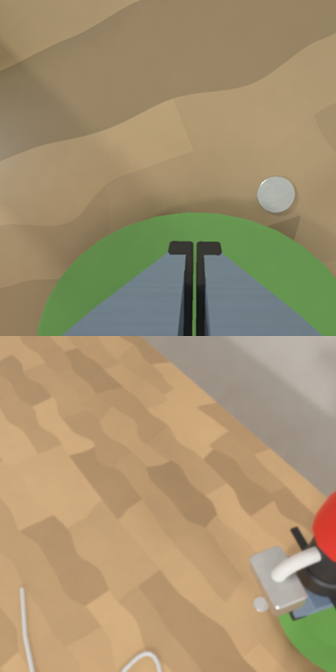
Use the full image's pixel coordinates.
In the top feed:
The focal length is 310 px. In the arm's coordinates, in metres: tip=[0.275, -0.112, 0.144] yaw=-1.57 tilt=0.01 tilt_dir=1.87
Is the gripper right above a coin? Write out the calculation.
Coin: at (276, 194)
Where the gripper would land: (196, 216)
Error right in the picture ≈ 0.046 m
Error up in the picture ≈ 0.009 m
Picture right, in the arm's axes = (cos(yaw), sin(yaw)) = (cos(-1.57), sin(-1.57)) = (0.001, -1.000)
Picture up, in the arm's axes = (-sin(yaw), cos(yaw)) = (1.000, 0.001)
Move = error right × picture right + error up × picture up = 0.046 × (0.001, -1.000) + 0.009 × (1.000, 0.001) = (0.009, -0.046) m
Target = tip + move = (0.275, -0.112) + (0.009, -0.046) = (0.284, -0.158) m
Distance to move = √(0.009² + (-0.046)²) = 0.047 m
Lined up (within 0.02 m)? 0.047 ≥ 0.02, so no
